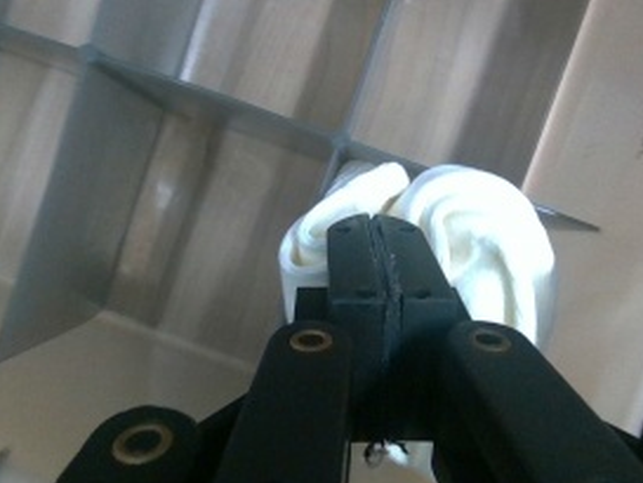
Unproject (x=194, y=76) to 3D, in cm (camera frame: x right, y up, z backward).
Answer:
(-3.9, 5.1, -15.7)

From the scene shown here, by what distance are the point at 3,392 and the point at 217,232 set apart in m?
0.072

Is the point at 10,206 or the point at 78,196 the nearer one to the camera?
the point at 78,196

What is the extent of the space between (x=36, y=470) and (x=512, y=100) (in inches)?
5.82

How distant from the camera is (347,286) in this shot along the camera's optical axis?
0.081 m

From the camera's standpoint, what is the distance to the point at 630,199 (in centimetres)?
9.9

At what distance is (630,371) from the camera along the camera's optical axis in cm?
8.3

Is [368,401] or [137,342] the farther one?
[137,342]

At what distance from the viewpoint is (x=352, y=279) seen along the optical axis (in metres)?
0.083

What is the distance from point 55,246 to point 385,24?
4.36 inches

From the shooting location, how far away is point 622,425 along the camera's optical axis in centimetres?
8.1

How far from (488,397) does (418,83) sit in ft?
0.371

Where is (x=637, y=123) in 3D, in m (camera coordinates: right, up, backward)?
(0.066, 0.025, -0.106)

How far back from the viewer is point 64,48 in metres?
0.112

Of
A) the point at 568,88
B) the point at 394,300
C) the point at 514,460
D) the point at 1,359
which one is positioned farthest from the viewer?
the point at 568,88

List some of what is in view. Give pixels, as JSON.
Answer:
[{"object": "white cloth", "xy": [465, 243]}]

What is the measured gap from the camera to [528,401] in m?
0.060

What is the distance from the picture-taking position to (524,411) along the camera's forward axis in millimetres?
59
